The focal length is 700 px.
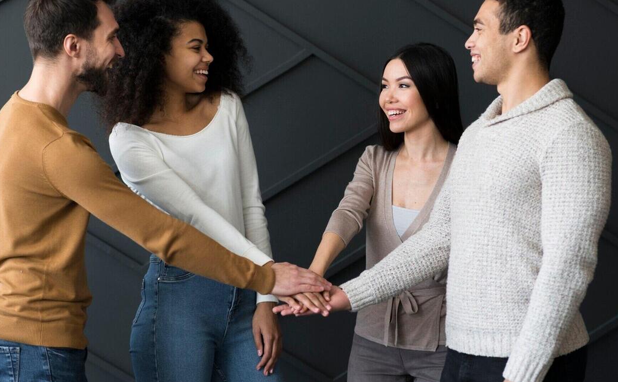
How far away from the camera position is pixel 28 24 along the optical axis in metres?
1.43

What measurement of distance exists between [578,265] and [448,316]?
13.4 inches

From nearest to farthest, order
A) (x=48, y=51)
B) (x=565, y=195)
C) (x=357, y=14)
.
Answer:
(x=565, y=195) < (x=48, y=51) < (x=357, y=14)

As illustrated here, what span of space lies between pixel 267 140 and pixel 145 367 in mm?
1018

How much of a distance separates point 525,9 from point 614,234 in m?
1.45

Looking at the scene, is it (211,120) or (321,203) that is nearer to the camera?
(211,120)

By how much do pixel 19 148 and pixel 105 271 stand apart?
1.22 m

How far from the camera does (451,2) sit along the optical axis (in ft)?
8.20

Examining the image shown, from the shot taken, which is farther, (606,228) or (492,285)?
(606,228)

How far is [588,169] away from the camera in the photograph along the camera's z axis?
1.20 metres

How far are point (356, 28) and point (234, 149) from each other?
902 millimetres

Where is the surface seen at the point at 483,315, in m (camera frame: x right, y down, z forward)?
(0.33, 0.23, 1.32)

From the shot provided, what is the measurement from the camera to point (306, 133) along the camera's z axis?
2.48m

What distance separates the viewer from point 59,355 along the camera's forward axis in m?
1.33

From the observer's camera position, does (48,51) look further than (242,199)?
No

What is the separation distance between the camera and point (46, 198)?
1329mm

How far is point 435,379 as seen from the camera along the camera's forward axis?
5.72 ft

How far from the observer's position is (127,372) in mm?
2503

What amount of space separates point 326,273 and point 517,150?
131 cm

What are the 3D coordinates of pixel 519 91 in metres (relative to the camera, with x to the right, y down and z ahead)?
(0.42, -0.20, 1.38)

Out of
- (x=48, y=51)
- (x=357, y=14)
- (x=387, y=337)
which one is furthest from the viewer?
(x=357, y=14)

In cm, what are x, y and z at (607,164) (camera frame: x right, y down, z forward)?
(52, -5, 123)

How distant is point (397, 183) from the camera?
1890 mm
